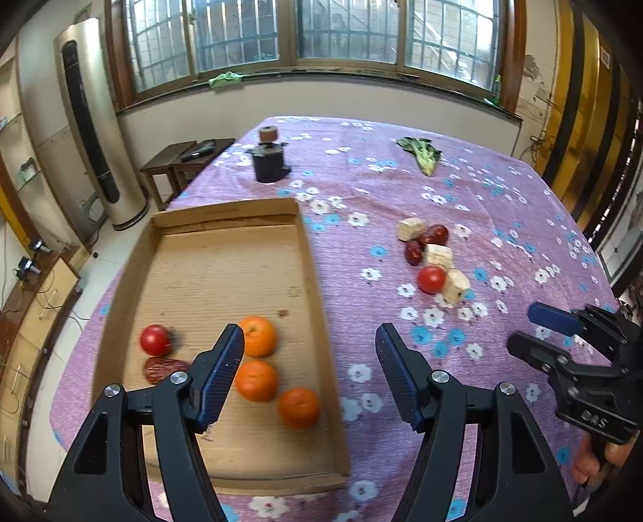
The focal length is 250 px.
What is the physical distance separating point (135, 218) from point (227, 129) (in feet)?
3.343

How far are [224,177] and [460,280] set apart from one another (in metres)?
0.405

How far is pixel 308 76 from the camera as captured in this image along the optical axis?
1.052 meters

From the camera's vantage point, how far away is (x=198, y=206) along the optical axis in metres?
0.292

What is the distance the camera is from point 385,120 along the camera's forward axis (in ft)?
3.760

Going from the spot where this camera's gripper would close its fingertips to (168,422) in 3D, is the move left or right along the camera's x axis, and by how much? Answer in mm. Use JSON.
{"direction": "left", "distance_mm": 40}

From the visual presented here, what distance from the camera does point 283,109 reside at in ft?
3.956

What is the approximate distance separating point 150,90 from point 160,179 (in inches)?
30.87

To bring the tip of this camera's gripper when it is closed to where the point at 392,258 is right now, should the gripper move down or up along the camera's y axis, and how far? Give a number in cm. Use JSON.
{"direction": "up", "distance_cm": 4.0}

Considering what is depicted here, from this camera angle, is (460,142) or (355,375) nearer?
(355,375)

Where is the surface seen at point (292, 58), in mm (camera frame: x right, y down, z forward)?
(-97, -1181, 1060)

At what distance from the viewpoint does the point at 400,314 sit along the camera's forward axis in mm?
236

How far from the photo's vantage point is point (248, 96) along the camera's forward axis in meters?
1.164

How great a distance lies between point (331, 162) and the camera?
455mm

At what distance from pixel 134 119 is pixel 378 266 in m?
2.035

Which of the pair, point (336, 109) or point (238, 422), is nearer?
point (238, 422)

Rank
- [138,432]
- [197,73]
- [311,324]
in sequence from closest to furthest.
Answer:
[138,432]
[311,324]
[197,73]

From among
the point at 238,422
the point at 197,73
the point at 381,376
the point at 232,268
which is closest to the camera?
the point at 238,422

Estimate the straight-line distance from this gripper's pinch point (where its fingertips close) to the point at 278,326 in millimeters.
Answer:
104

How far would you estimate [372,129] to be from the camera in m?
0.597

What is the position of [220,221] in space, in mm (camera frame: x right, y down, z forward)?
(-118, -56, 314)

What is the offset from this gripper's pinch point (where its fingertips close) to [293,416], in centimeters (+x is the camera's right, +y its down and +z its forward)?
(-1.1, 7.4, 2.1)

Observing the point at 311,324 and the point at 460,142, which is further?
the point at 460,142

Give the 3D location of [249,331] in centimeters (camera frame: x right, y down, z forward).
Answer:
(-4.8, 5.4, 18.9)

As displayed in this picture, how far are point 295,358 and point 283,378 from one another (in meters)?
0.022

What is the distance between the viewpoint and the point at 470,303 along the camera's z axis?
0.239m

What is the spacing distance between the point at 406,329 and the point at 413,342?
0.016m
